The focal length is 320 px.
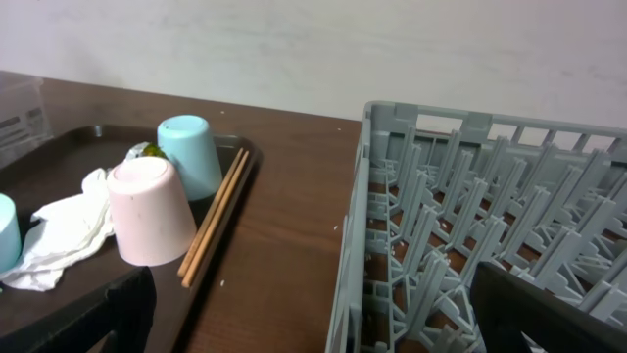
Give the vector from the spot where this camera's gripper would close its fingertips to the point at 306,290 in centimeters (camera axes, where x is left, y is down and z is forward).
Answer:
(0.4, 7.1, 19.6)

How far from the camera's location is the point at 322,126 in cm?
58.7

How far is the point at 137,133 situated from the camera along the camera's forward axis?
489mm

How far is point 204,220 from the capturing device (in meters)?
0.344

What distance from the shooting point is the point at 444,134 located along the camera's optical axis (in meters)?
0.411

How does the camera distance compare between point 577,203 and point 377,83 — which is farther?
point 377,83

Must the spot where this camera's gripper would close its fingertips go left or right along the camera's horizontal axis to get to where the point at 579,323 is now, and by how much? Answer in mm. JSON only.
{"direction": "right", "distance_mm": 53}

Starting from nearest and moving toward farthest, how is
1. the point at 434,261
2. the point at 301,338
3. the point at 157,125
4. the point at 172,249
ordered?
the point at 434,261 < the point at 301,338 < the point at 172,249 < the point at 157,125

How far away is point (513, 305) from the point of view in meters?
0.074

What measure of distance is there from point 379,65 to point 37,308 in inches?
21.31

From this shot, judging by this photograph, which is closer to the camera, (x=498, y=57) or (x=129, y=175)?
(x=129, y=175)

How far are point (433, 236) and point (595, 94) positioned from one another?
395 mm

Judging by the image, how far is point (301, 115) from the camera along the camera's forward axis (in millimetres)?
620

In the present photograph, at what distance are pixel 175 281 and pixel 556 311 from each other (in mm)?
288

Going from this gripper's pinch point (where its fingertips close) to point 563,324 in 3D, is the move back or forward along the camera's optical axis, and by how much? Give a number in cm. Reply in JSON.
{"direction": "back", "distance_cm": 3.2}

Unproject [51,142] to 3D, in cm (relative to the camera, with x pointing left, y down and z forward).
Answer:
(36.5, -4.6, 44.3)

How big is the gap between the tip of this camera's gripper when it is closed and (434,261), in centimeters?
15.8

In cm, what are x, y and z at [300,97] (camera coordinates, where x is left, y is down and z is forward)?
(2.0, -14.9, 61.2)

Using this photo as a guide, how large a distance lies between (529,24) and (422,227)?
1.337 feet

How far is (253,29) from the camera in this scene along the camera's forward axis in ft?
1.852

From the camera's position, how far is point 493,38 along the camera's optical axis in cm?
49.3

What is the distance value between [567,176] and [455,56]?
269 millimetres

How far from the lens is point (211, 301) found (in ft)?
0.903

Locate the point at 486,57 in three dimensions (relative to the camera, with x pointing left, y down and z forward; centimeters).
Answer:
(-28.3, -19.0, 50.8)

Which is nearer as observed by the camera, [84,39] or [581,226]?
[581,226]

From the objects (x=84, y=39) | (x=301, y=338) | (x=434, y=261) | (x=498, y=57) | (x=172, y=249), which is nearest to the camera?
(x=434, y=261)

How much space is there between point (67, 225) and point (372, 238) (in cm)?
28.9
